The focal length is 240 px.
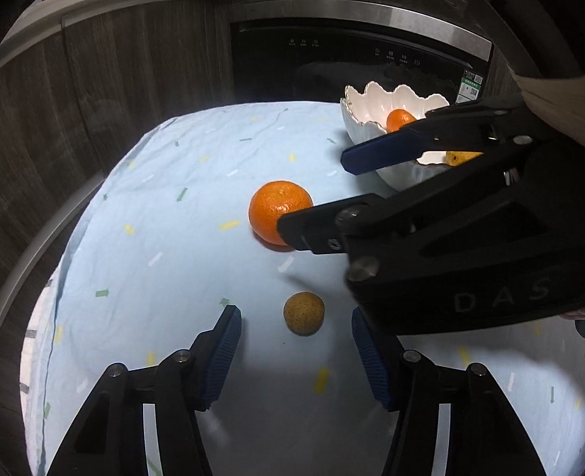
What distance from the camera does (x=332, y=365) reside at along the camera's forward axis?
0.114m

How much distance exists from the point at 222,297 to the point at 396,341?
0.334 feet

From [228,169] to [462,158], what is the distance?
24.8cm

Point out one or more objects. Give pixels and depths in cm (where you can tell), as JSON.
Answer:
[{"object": "white scalloped bowl", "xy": [357, 116]}, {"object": "small round brown fruit", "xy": [304, 313], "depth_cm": 11.8}]

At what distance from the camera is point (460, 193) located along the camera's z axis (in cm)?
4.9

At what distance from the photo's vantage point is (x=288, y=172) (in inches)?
8.80

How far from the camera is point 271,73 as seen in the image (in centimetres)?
48.4

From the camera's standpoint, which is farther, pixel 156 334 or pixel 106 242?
pixel 106 242

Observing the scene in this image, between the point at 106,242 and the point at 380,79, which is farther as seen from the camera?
the point at 380,79

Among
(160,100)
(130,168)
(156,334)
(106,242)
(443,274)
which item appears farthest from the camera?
(160,100)

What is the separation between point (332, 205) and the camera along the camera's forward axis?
0.272 feet

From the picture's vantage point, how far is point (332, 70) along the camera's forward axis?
42.9cm

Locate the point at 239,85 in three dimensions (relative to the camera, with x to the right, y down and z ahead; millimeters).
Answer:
(-143, -408, 540)

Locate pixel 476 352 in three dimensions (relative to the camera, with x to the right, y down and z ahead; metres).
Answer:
(0.121, 0.073, 0.110)

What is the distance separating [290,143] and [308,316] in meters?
0.207

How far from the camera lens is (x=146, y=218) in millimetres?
179

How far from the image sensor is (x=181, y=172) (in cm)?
22.2

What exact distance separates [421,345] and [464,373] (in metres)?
0.061
